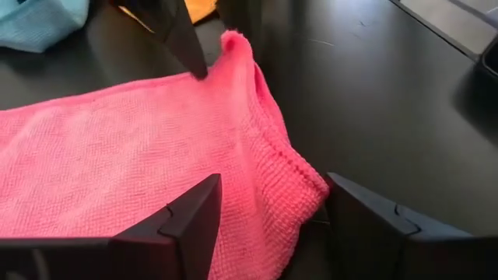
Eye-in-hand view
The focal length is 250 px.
[INFO] the blue towel located at x=39, y=22 distance (gripper tips) (cm): 27
[INFO] the cloth located at x=107, y=150 lateral offset from jaws (cm; count right as positive): -10
[INFO] the cloth located at x=107, y=150 forward distance from tips along the approach axis (cm): 4
